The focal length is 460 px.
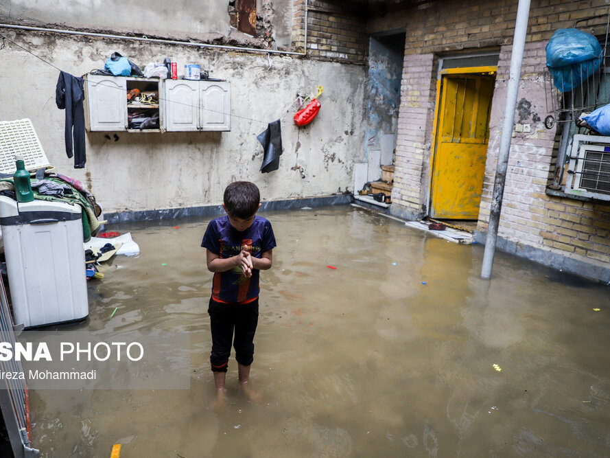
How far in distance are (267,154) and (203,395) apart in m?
5.46

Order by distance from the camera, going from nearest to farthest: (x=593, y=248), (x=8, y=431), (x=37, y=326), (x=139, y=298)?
(x=8, y=431), (x=37, y=326), (x=139, y=298), (x=593, y=248)

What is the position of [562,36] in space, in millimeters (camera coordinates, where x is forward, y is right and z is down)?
(5018, 2750, -2050)

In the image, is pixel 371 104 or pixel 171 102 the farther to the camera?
pixel 371 104

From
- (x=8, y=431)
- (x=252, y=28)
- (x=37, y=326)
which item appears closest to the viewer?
(x=8, y=431)

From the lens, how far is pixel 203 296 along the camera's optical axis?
4481 millimetres

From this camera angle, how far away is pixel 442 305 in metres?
4.58

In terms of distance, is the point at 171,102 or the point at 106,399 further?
the point at 171,102

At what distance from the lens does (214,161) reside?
7.59m

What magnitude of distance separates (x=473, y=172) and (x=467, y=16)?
2398 mm

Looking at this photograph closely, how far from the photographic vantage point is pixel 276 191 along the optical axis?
8.35 metres

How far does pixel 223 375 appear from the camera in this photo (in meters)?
2.90

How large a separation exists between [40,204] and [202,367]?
67.7 inches

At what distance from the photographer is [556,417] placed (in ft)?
9.69

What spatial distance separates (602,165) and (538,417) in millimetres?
2829

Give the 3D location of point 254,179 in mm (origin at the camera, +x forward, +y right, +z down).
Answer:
(8074, -888, -862)

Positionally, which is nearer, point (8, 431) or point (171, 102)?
point (8, 431)

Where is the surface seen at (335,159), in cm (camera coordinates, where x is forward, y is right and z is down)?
(881, 57, -131)

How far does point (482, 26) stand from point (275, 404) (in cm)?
596

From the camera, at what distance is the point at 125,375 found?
3164 mm

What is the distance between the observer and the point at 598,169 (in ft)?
15.2

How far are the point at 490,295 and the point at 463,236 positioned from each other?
7.28 feet

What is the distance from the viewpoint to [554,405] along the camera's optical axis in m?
3.08
